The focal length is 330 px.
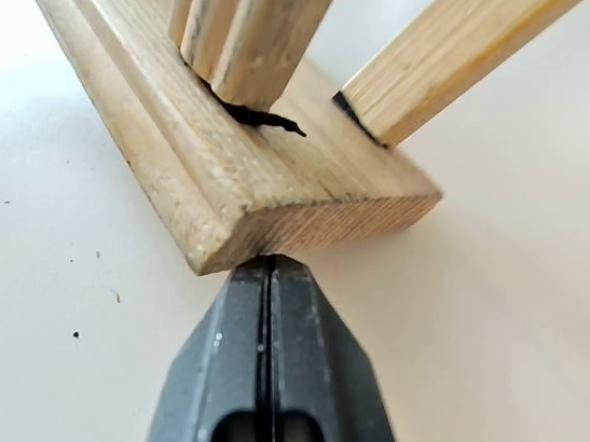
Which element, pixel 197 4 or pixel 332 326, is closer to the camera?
pixel 332 326

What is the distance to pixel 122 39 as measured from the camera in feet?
0.316

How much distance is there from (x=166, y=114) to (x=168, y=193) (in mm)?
20

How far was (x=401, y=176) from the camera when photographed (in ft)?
0.449

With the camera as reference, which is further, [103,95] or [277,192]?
[103,95]

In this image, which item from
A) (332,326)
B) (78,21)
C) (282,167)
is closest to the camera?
(332,326)

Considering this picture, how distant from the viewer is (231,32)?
0.082 meters

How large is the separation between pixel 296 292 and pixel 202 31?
0.232 ft

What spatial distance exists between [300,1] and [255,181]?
0.041 m

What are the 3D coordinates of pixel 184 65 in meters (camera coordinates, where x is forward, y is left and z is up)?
(0.101, 0.033, 0.046)

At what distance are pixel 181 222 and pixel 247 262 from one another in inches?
0.74

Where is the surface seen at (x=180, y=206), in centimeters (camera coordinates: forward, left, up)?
(8.0, 2.8, 0.3)

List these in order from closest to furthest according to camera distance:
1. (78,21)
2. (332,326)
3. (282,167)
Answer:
(332,326) < (282,167) < (78,21)

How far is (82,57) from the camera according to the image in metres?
0.108

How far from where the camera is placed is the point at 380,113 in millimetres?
145

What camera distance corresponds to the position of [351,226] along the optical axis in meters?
0.113

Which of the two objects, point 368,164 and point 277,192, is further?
point 368,164

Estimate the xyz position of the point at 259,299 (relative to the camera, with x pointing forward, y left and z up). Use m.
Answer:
(0.068, 0.008, -0.017)

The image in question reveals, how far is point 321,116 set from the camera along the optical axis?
0.450 ft

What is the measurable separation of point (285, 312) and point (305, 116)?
0.085 metres

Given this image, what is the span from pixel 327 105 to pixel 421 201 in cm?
5.8

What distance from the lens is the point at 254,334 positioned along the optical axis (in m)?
0.061

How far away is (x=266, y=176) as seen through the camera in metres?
0.079
